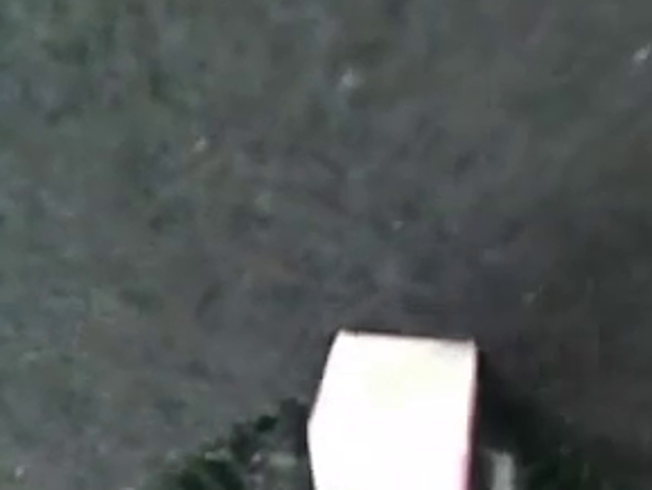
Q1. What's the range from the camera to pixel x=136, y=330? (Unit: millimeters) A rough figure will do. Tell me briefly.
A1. The z-distance from the camera to pixel x=136, y=330 is 126 millimetres.

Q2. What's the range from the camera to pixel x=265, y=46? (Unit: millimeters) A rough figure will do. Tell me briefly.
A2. The z-distance from the camera to pixel x=265, y=46 is 100 millimetres.

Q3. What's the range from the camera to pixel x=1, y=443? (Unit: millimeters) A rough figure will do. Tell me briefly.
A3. The z-distance from the camera to pixel x=1, y=443 is 145 millimetres.

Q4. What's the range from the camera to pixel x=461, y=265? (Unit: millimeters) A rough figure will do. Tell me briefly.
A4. The z-distance from the camera to pixel x=461, y=265 is 108 millimetres.

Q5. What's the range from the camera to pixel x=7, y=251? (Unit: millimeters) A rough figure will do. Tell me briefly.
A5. The z-distance from the camera to pixel x=7, y=251 is 123 millimetres.

